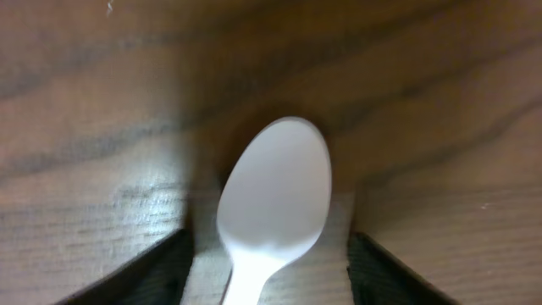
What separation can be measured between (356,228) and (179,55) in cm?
8.0

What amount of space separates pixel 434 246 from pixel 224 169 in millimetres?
81

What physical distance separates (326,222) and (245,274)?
0.034 m

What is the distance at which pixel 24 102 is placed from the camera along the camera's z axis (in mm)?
81

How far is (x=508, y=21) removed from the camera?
0.076 m

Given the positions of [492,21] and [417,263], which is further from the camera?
[417,263]

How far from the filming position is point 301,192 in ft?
0.272

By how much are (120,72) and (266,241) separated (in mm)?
67

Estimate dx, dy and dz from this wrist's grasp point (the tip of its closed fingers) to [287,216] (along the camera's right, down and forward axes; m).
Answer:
(0.006, -0.015, -0.010)

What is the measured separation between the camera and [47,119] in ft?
0.272

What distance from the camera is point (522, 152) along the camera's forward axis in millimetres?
89

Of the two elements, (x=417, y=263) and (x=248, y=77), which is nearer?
(x=248, y=77)

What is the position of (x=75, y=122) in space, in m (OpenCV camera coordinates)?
(-0.059, -0.009, 0.083)

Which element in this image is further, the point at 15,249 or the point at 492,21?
the point at 15,249

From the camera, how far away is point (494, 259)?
0.102 meters

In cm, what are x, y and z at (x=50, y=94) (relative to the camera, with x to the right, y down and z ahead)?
(-6.5, -1.7, 8.1)

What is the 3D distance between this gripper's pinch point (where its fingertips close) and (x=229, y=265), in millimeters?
17

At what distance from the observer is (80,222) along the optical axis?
0.309 feet

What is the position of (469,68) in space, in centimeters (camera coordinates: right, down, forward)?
(5.9, -2.4, 8.0)

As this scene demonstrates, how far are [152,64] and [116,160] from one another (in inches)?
1.29

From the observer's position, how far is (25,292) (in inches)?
4.06

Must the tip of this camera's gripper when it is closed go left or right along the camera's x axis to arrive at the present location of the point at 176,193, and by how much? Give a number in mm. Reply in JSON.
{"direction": "left", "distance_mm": 30}

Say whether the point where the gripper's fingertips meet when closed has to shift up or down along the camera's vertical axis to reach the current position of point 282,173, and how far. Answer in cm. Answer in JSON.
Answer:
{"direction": "up", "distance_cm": 2.8}

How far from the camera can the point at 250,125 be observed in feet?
0.278

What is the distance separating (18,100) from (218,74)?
0.198 ft
